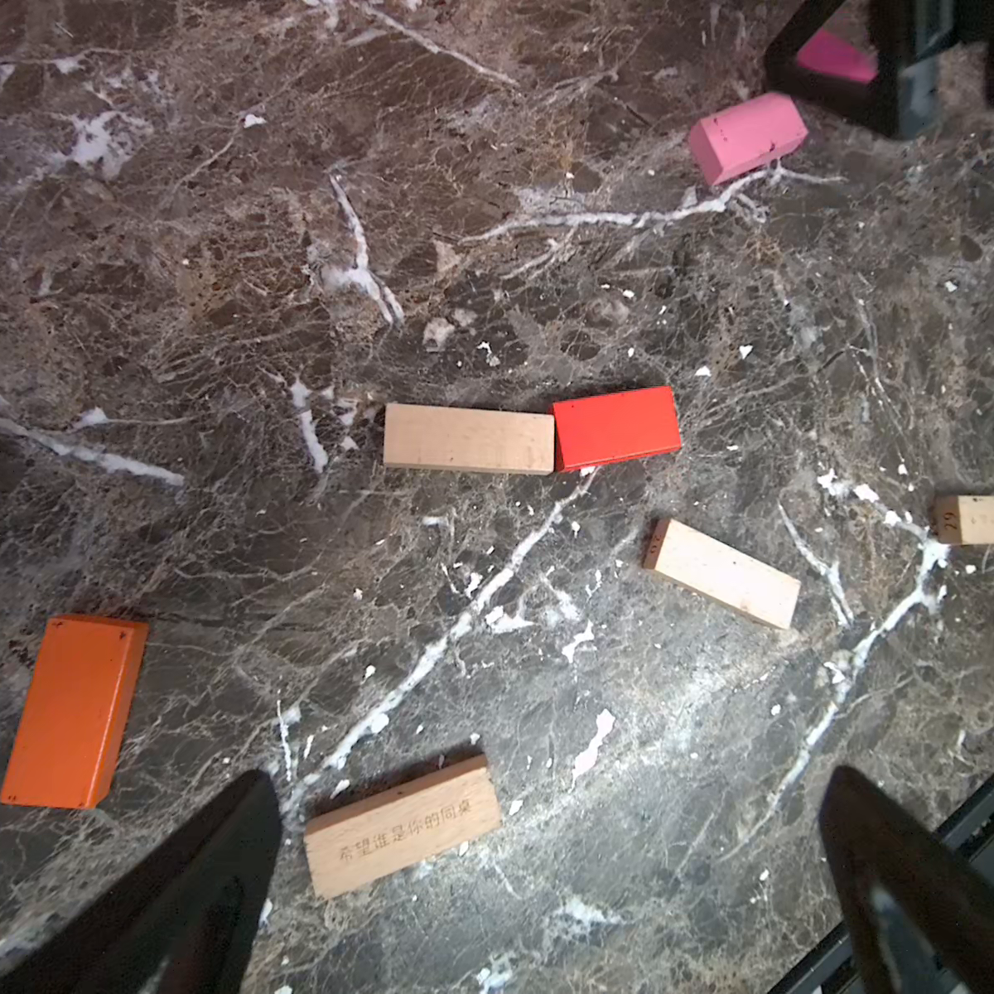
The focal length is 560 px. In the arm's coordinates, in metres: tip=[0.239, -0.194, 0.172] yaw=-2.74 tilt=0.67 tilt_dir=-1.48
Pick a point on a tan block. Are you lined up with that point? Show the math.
Tan block: at (470, 438)
Where the gripper would land if lowered straight down: (460, 664)
Error right in the image ≈ 0.000 m
Error up in the image ≈ 0.093 m
Image right, in the arm's axes = (cos(yaw), sin(yaw)) = (cos(-2.74), sin(-2.74)) = (-0.920, -0.391)
Image up, in the arm's axes = (-sin(yaw), cos(yaw)) = (0.391, -0.920)
Move = error right * image right + error up * image up = 0.000 * (-0.920, -0.391) + 0.093 * (0.391, -0.920) = (0.036, -0.086) m
New position = tip + move = (0.239, -0.194) + (0.036, -0.086) = (0.275, -0.280) m
Length of the move = sqrt(0.036^2 + (-0.086)^2) = 0.093 m
Lined up (within 0.02 m)? 0.093 >= 0.02, so no
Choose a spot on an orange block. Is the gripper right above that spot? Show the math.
Orange block: at (74, 712)
Where the gripper would land if lowered straight down: (460, 664)
Error right in the image ≈ -0.141 m
Error up in the image ≈ -0.009 m
Image right, in the arm's axes = (cos(yaw), sin(yaw)) = (cos(-2.74), sin(-2.74)) = (-0.920, -0.391)
Image up, in the arm's axes = (-sin(yaw), cos(yaw)) = (0.391, -0.920)
Move = error right * image right + error up * image up = -0.141 * (-0.920, -0.391) + (-0.009) * (0.391, -0.920) = (0.126, 0.063) m
New position = tip + move = (0.239, -0.194) + (0.126, 0.063) = (0.365, -0.131) m
Length of the move = sqrt(0.126^2 + 0.063^2) = 0.141 m
Lined up (within 0.02 m)? 0.141 >= 0.02, so no
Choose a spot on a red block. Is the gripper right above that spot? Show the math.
Red block: at (615, 427)
Where the gripper would land if lowered straight down: (460, 664)
Error right in the image ≈ 0.068 m
Error up in the image ≈ 0.101 m
Image right, in the arm's axes = (cos(yaw), sin(yaw)) = (cos(-2.74), sin(-2.74)) = (-0.920, -0.391)
Image up, in the arm's axes = (-sin(yaw), cos(yaw)) = (0.391, -0.920)
Move = error right * image right + error up * image up = 0.068 * (-0.920, -0.391) + 0.101 * (0.391, -0.920) = (-0.023, -0.120) m
New position = tip + move = (0.239, -0.194) + (-0.023, -0.120) = (0.216, -0.314) m
Length of the move = sqrt((-0.023)^2 + (-0.120)^2) = 0.122 m
Lined up (within 0.02 m)? 0.122 >= 0.02, so no
